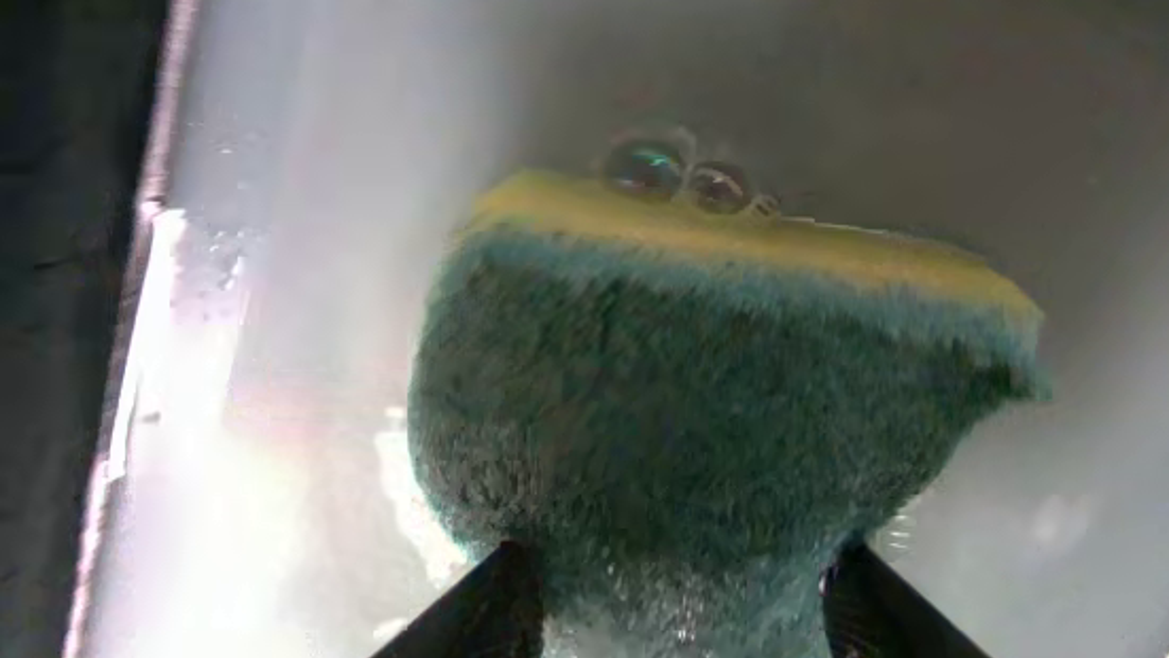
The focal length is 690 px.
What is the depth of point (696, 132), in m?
0.085
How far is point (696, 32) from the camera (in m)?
0.081
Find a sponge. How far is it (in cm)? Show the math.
Position in the image: (722, 419)
Edges: (420, 343), (872, 532)
Apparent size = √((872 - 420)² + (532 - 343)²) = 490 px
Actual size ≈ 5.7 cm
Depth = focal length × actual size / apparent size = 690 × 5.7 / 490 = 8.0 cm
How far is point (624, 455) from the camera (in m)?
0.077
